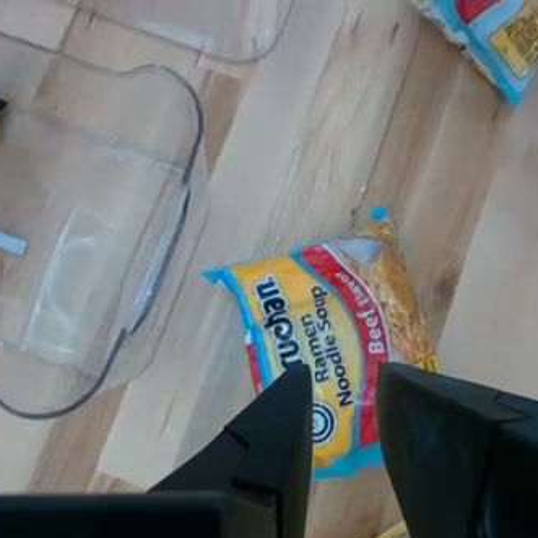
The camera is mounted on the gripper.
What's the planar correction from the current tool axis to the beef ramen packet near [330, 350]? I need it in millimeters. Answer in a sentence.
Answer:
To line the gripper up with the beef ramen packet near [330, 350] in its own frame, it should move 9 mm to the right and 70 mm down.
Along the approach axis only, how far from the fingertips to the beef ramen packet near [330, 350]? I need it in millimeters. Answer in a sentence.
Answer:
The approach depth from the fingertips to the beef ramen packet near [330, 350] is about 166 mm.
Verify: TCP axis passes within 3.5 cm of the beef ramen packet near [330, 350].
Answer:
no
